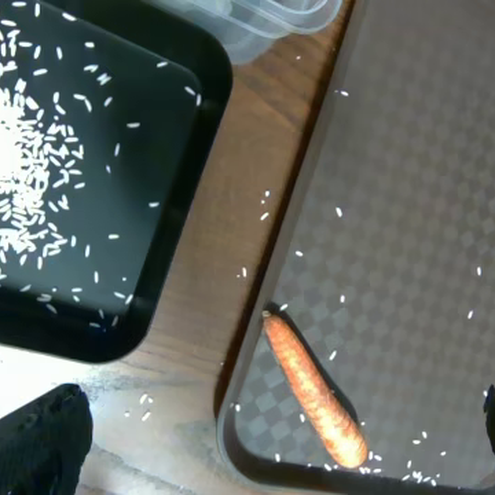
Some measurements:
Input: What's the carrot at (332, 421)'s width? [cm]
Output: 2.2
Input: How far away from the viewer does the carrot at (332, 421) sit? [cm]
Output: 29.9
Input: Longest side of the carrot at (332, 421) — how long? [cm]
Output: 12.7
Input: Quick one: depth of the black tray at (146, 36)? [cm]
Output: 25.3
